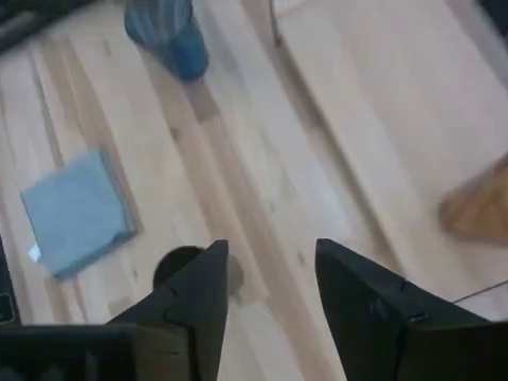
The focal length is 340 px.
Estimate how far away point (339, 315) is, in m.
0.088
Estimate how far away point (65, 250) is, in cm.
49.8
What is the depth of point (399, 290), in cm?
7.1
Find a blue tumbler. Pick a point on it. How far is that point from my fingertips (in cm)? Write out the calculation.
Where the fingertips would meet: at (272, 250), depth ≈ 10.9 cm
Blue tumbler: at (161, 25), depth ≈ 42.3 cm
Ahead = object depth - fingertip depth = 42.3 - 10.9 = 31.4 cm
Right of the fingertips ≈ -10.7 cm
Down from the fingertips ≈ -22.5 cm
Distance = √(ahead² + right² + down²) = √(31.4² + (-10.7)² + (-22.5)²) = 40.1 cm
